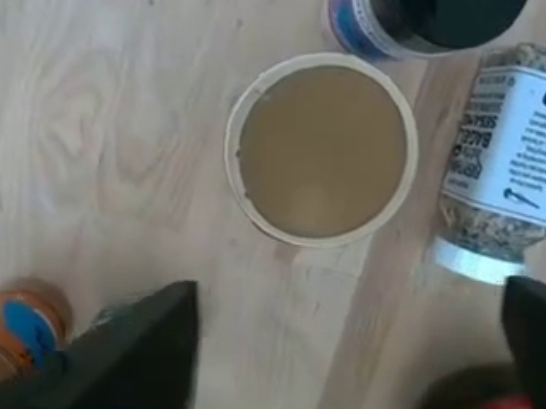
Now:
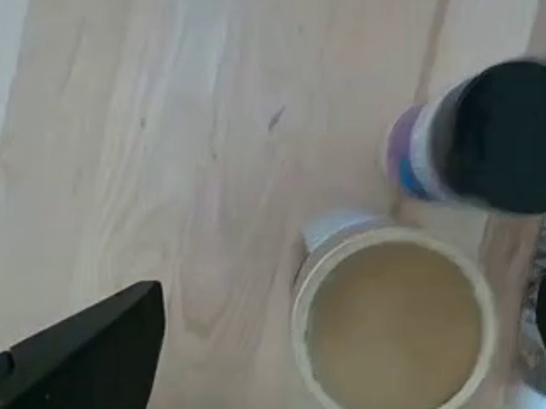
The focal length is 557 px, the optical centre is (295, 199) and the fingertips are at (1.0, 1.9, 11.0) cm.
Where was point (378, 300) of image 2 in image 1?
[309, 120]
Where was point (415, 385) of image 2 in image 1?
[340, 205]
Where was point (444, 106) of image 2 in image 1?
out of view
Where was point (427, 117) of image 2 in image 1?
out of view
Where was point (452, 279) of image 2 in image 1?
[383, 100]
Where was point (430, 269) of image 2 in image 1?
[360, 92]
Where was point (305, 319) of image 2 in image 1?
[237, 140]
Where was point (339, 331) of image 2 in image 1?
[270, 147]
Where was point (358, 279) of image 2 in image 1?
[292, 99]
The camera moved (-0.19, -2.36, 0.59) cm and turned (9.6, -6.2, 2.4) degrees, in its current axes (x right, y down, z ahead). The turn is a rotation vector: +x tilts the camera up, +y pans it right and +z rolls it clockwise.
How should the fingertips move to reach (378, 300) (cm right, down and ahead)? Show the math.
In image 1: (309, 120)
Lens distortion: small
Without the rotation = (309, 120) rotated by (-9.6, 6.2, -2.4) degrees = (368, 212)
Disparity in y = 212 - 300 = -88 px
Pixels from centre = 212 - 199 = 13 px
Depth = (focal length × move down - pixels from centre × move ahead) / disparity = (557 × (-2.36) - 13 × 0.59) / (-88) = (-1314.52 - 7.67) / (-88) = -1322.19 / (-88) = 15.0 cm
Right of the camera = (x - centre x) × depth / focal length = (378 - 295) × 15.0 / 557 = 2.2 cm
Down from the camera = (y - centre y) × depth / focal length = (300 - 199) × 15.0 / 557 = 2.7 cm
From the fingertips = (right, down, depth) - fingertips = (2.2, 2.7, 15.0) - (1.0, 1.9, 11.0) = (1.2, 0.8, 4.0) cm
Would closing now pinch that exact spot? no
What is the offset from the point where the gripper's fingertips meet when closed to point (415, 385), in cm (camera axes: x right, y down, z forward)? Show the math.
In image 1: (340, 205)
Lens distortion: small
Without the rotation = (340, 205) rotated by (-9.6, 6.2, -2.4) degrees = (405, 297)
Disparity in y = 297 - 385 = -88 px
Pixels from centre = 297 - 199 = 98 px
Depth = (focal length × move down - pixels from centre × move ahead) / disparity = (557 × (-2.36) - 98 × 0.59) / (-88) = (-1314.52 - 57.82) / (-88) = -1372.34 / (-88) = 15.6 cm
Right of the camera = (x - centre x) × depth / focal length = (415 - 295) × 15.6 / 557 = 3.4 cm
Down from the camera = (y - centre y) × depth / focal length = (385 - 199) × 15.6 / 557 = 5.2 cm
From the fingertips = (right, down, depth) - fingertips = (3.4, 5.2, 15.6) - (1.0, 1.9, 11.0) = (2.4, 3.3, 4.6) cm
Would closing now pinch that exact spot? no
